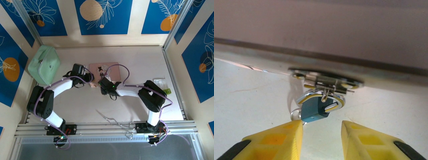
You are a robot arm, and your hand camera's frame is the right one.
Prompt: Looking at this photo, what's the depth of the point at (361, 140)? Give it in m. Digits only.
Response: 0.069

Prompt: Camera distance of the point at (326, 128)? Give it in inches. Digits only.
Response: 4.4

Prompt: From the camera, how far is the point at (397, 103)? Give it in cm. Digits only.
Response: 10.4

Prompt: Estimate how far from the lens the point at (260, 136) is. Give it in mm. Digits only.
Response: 68

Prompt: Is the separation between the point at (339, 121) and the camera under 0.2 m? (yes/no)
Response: Yes

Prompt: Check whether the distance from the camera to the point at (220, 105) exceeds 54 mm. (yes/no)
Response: Yes

